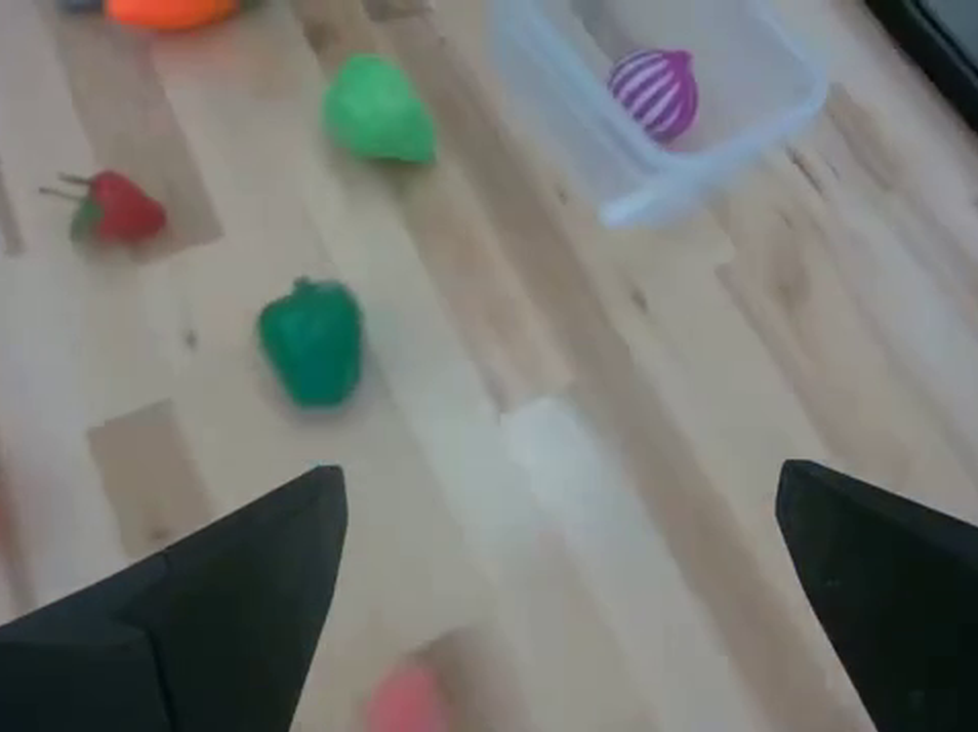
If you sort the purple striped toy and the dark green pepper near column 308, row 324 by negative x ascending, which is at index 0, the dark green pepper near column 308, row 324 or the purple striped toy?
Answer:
the purple striped toy
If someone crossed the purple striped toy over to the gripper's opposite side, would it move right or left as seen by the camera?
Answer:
left
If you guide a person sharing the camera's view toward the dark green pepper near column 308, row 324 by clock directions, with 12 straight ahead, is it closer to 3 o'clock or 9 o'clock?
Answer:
9 o'clock
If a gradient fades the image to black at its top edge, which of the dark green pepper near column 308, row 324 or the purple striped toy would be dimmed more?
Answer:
the purple striped toy
